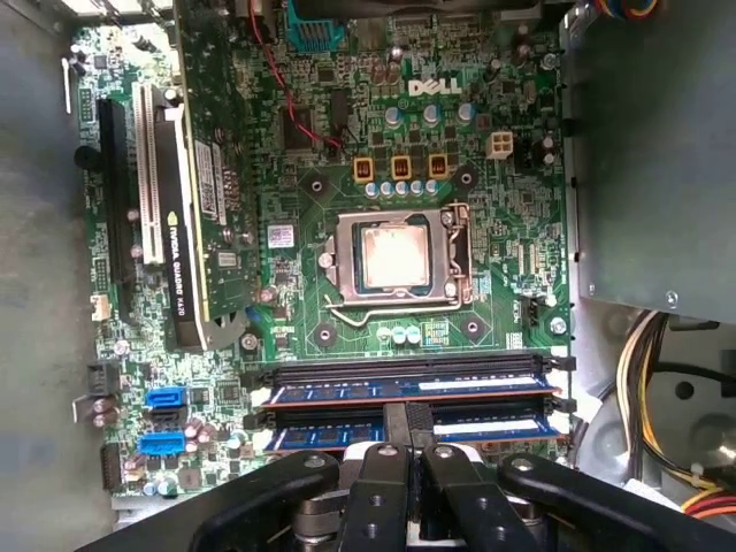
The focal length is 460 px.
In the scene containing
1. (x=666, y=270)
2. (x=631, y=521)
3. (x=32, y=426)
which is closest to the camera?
(x=631, y=521)

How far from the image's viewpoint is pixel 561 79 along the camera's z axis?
0.751 feet

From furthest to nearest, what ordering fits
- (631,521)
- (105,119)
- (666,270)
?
1. (105,119)
2. (666,270)
3. (631,521)

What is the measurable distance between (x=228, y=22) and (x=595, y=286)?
215 millimetres

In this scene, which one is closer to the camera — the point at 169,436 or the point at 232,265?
the point at 232,265

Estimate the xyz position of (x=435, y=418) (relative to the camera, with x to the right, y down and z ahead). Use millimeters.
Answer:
(32, 65, 216)

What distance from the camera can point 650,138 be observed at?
172 mm

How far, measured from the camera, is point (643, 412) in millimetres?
234

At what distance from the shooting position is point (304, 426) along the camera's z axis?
220 millimetres

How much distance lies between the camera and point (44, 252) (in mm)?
204

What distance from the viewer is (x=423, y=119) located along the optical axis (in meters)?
0.223

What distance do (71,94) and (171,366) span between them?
0.481 feet

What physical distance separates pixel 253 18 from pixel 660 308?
21.2cm

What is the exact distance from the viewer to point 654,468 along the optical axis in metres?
0.236

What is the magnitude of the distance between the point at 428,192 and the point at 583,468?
170 millimetres

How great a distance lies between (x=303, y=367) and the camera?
228mm

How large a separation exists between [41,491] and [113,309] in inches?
3.38

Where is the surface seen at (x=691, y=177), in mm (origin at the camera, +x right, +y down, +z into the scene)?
(108, -35, 151)

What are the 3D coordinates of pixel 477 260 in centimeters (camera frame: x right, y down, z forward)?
(5.5, -1.0, 23.0)

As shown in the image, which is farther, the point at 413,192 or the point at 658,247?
the point at 413,192

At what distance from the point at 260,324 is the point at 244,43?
0.465ft

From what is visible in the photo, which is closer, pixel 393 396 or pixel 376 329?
pixel 393 396

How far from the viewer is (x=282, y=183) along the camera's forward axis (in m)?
0.229
